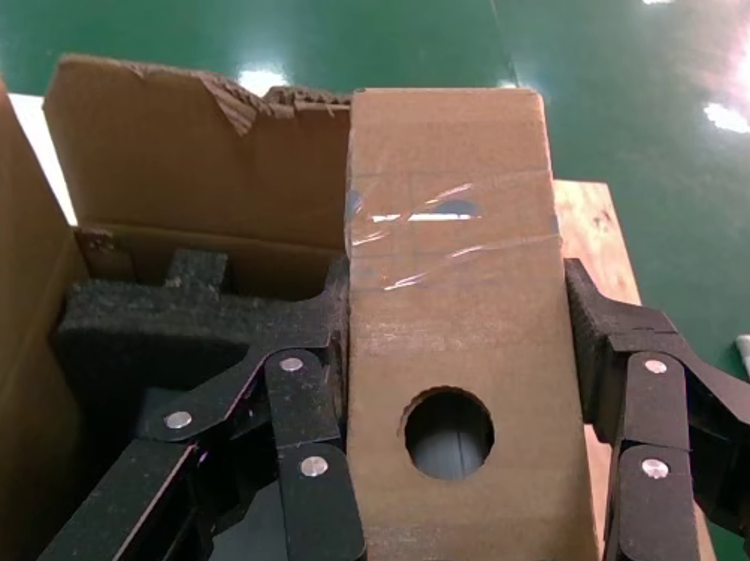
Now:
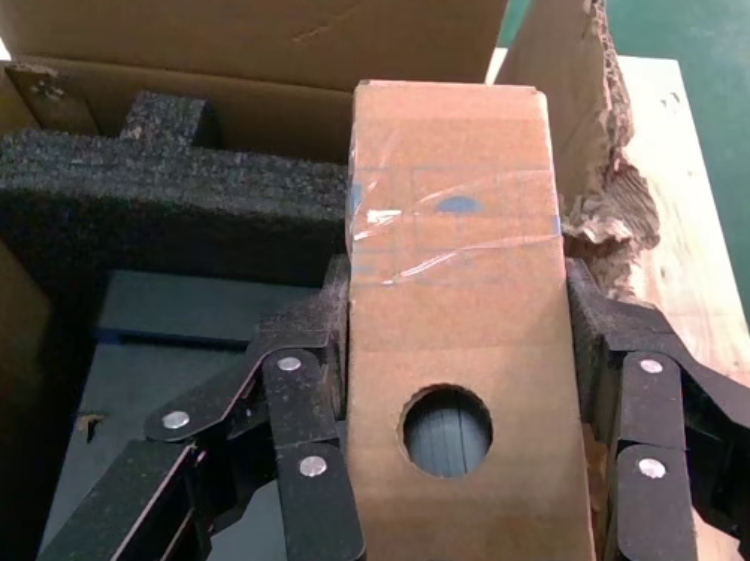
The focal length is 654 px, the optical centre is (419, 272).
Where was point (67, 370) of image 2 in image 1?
[95, 471]
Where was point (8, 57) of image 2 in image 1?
[76, 224]
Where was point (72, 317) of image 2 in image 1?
[103, 425]
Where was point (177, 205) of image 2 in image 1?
[208, 338]
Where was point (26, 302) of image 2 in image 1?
[72, 414]
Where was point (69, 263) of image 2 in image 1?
[112, 382]
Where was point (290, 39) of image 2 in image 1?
[297, 211]
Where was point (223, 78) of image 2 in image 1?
[242, 236]
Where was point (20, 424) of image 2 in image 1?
[61, 518]
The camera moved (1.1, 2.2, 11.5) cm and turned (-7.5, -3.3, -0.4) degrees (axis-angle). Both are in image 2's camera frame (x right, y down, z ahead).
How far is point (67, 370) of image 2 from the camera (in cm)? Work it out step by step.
Same point in image 1: (95, 471)
Lens distortion: small
Corrected for the turn = (95, 471) rotated by (7.5, 3.3, 0.4) degrees = (148, 375)
Disparity in x = 148 - 67 = 81 px
Pixels from centre = 148 - 419 = -271 px
Depth = (focal length * move right - pixels from centre * move ahead) / disparity = (654 * 1.1 - (-271) * 11.5) / 81 = (719.4 - (-3116.5)) / 81 = 3835.9 / 81 = 47.4 cm
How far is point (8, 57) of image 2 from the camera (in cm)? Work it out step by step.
Same point in image 1: (76, 224)
Lens distortion: small
Corrected for the turn = (76, 224) rotated by (7.5, 3.3, 0.4) degrees = (118, 137)
Disparity in x = 118 - 8 = 110 px
Pixels from centre = 118 - 419 = -301 px
Depth = (focal length * move right - pixels from centre * move ahead) / disparity = (654 * 1.1 - (-301) * 11.5) / 110 = (719.4 - (-3461.5)) / 110 = 4180.9 / 110 = 38.0 cm
